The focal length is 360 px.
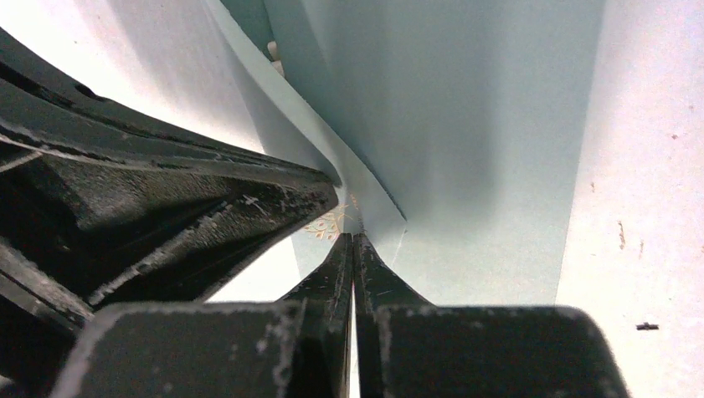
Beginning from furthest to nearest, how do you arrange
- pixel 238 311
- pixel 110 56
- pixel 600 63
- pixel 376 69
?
pixel 110 56 → pixel 376 69 → pixel 600 63 → pixel 238 311

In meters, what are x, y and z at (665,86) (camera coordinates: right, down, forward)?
(0.069, -0.025, 0.078)

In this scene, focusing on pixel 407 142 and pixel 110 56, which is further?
pixel 110 56

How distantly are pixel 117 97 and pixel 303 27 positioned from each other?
11.7 centimetres

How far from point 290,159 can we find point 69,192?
0.070m

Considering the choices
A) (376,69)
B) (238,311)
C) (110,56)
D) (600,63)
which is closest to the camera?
(238,311)

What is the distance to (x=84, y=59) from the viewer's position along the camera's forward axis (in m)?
0.172

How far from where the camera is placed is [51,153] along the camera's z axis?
0.266 ft

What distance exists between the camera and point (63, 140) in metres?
0.082

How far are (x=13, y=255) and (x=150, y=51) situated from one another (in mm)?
98

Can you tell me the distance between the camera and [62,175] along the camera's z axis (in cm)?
9.0

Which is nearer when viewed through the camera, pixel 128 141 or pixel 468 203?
pixel 128 141

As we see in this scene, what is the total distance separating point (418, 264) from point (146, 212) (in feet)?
0.308

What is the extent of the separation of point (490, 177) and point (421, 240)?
0.036m

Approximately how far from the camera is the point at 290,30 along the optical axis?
4.48 inches

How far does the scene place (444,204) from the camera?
11.9cm

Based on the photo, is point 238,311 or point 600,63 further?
point 600,63

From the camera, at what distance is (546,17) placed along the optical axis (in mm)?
82

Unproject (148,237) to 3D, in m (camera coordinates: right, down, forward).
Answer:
(-0.059, 0.011, 0.104)

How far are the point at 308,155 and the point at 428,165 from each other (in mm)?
46

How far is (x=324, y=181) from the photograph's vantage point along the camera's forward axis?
0.129 m

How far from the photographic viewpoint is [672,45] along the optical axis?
7.4 cm

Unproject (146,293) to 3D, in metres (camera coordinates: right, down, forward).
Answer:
(-0.061, 0.028, 0.107)
